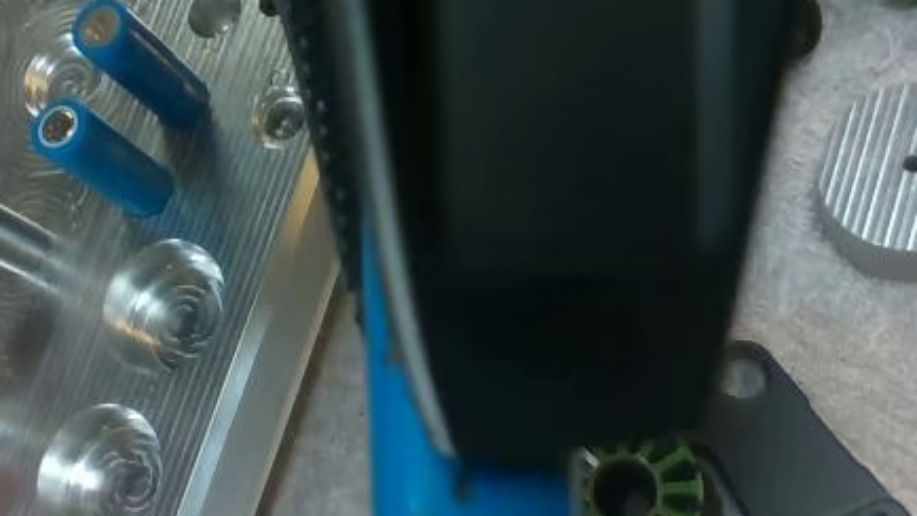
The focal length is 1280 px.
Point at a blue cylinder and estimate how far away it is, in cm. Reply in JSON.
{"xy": [113, 37], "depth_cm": 34.5}
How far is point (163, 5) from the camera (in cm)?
39.9
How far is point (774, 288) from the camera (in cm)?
36.5
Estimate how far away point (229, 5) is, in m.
0.390
